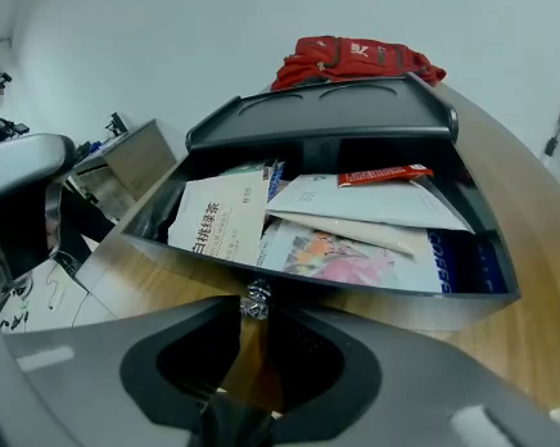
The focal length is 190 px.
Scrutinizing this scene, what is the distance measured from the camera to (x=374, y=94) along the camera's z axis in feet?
0.551

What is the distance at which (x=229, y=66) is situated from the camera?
74.8 centimetres

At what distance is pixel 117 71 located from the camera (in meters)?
0.802

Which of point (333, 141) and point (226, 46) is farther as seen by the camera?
point (226, 46)

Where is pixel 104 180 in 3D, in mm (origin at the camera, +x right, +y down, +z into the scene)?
(-1191, -277, 997)

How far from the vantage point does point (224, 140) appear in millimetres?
166

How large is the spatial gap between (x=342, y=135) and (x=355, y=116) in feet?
0.102

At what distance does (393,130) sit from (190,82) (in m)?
1.162

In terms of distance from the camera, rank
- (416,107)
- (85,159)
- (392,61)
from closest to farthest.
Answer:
(416,107) → (392,61) → (85,159)

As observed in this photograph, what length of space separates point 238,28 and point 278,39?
0.627 ft

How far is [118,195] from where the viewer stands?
3.621 ft

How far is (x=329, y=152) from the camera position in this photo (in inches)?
5.63

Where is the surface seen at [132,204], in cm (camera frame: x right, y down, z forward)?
(-102.4, -11.6, 113.1)

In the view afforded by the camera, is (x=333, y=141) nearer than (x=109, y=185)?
Yes

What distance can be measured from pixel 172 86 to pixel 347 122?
1231 millimetres

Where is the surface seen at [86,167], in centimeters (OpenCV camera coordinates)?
(-136.1, -37.5, 95.2)

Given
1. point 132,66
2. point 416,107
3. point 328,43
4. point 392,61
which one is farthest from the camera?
point 132,66

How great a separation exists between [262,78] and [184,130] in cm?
65.0

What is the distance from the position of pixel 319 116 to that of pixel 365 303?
149 millimetres

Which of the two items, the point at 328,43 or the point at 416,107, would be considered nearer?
the point at 416,107

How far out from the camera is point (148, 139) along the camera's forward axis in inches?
41.80

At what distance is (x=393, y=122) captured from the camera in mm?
125

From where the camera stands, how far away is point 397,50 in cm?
41.7
